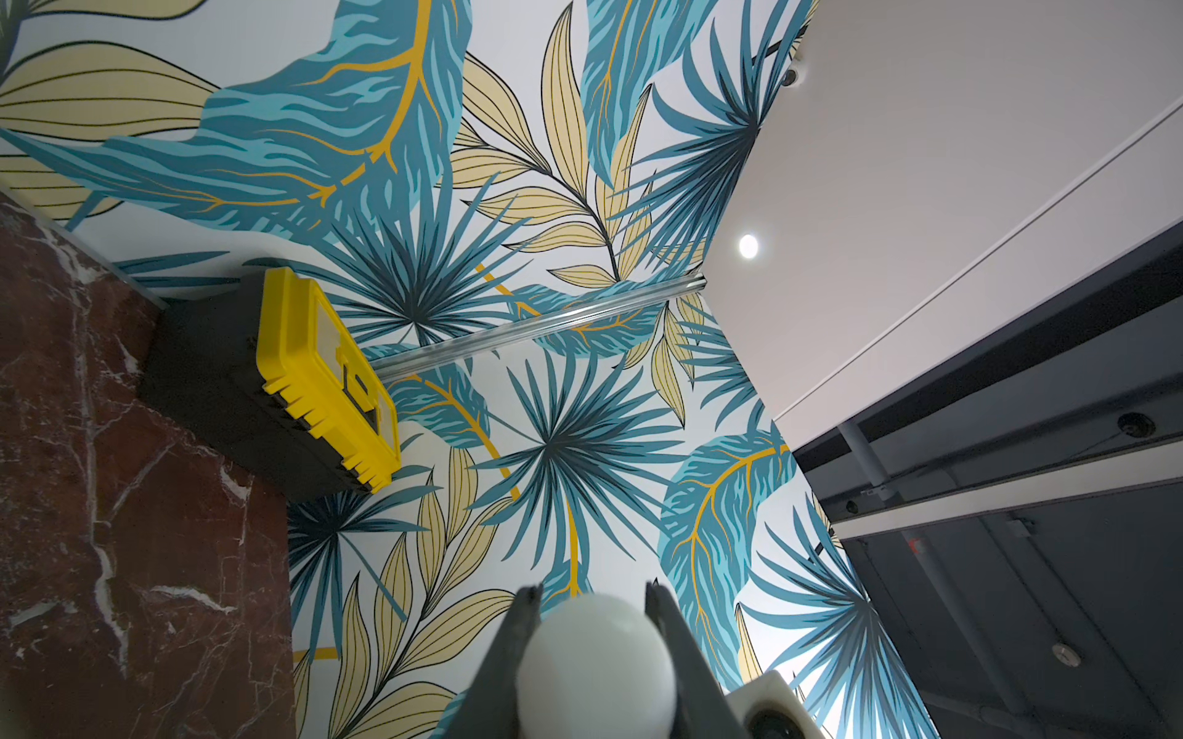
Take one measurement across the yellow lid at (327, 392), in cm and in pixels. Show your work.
Actual size: about 35.4 cm
Endpoints: (263, 293), (386, 484)
Size in pixels = sqrt((386 - 263)^2 + (484 - 293)^2) = 227 px
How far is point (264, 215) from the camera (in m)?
0.529
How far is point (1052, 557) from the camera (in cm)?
230.0
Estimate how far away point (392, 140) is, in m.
0.513
